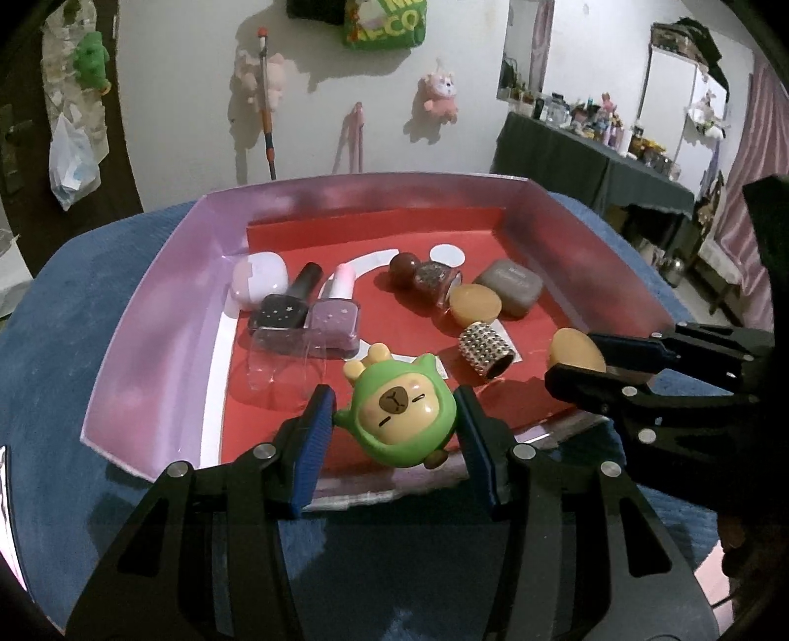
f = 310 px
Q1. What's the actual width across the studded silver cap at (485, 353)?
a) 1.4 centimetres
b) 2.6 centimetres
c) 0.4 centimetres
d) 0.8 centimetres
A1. b

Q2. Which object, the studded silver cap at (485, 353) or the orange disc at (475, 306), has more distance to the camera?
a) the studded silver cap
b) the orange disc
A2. b

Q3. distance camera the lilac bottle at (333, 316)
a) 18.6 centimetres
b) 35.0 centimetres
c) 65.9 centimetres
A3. a

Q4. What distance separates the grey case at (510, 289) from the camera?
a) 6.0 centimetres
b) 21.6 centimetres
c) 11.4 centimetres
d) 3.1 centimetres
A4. b

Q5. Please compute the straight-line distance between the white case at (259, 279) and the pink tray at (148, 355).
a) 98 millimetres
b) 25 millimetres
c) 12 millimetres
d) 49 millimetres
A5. a

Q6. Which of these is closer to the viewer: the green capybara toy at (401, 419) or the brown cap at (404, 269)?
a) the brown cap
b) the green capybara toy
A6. b

